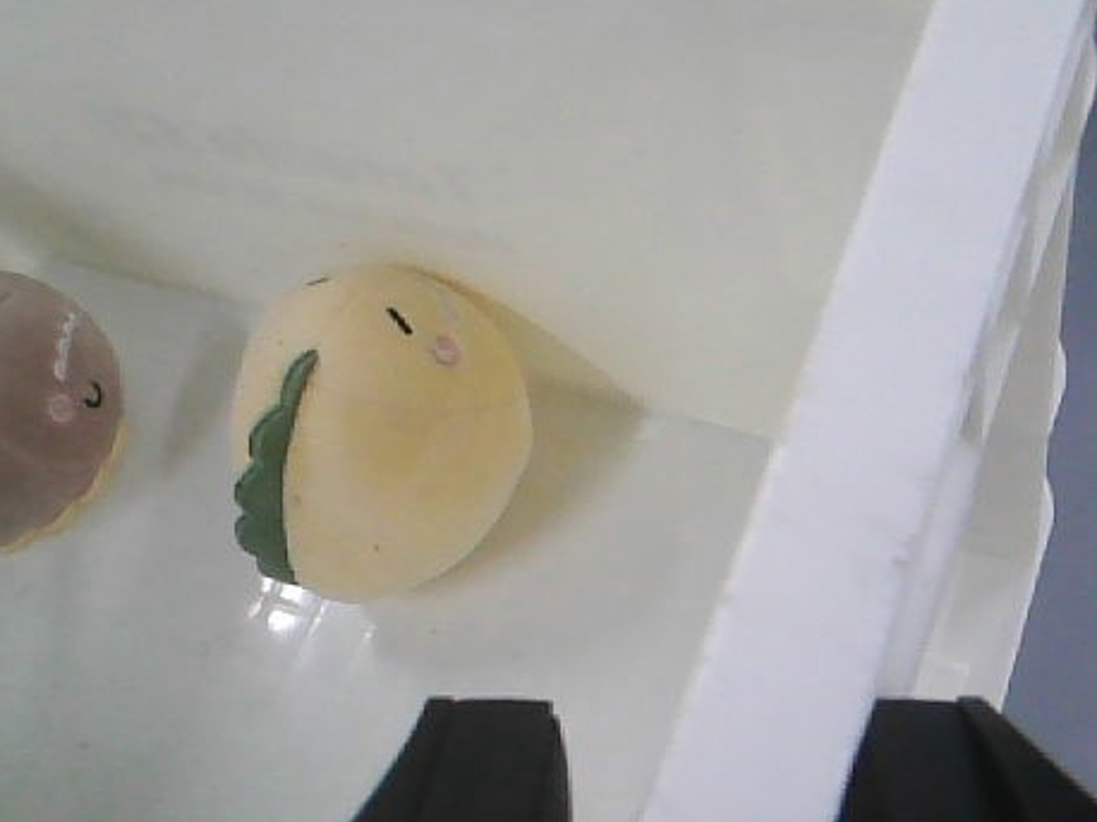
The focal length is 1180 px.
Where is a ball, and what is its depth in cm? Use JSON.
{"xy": [22, 408], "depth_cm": 36.9}
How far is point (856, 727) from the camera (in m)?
0.095
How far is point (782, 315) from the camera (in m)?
0.281
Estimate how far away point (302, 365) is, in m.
0.311
